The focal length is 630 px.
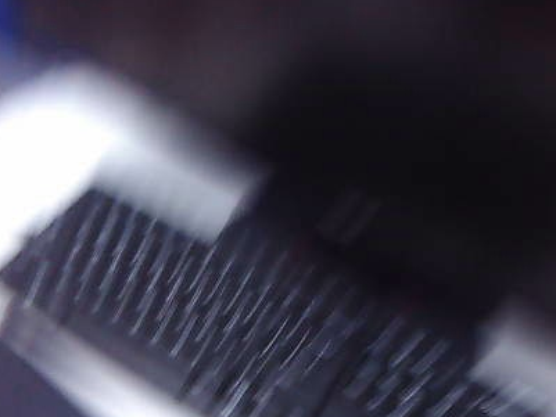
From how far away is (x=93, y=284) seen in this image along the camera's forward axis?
52.4cm

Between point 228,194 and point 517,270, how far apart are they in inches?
13.78

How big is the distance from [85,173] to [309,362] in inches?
12.09

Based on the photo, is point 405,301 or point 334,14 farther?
point 405,301

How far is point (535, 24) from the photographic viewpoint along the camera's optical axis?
29.0 centimetres

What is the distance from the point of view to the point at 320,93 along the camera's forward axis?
0.38 metres

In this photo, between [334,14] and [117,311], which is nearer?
[334,14]

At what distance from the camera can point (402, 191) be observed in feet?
1.26

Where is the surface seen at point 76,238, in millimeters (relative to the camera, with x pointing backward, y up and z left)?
(-555, -26, 170)

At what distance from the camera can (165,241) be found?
559 mm

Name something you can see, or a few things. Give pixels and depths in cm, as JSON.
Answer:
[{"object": "separate keyboard", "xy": [283, 355], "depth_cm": 50.3}]

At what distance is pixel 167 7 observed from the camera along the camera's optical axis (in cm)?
40.9

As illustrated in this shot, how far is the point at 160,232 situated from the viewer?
0.57 m

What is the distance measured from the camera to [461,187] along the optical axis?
359 millimetres

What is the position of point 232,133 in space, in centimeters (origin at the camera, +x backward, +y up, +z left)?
(-44.0, 5.2, 3.1)

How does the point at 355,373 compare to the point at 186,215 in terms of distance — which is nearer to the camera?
the point at 355,373

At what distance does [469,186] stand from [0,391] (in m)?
0.36

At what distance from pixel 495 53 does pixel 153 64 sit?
0.24m
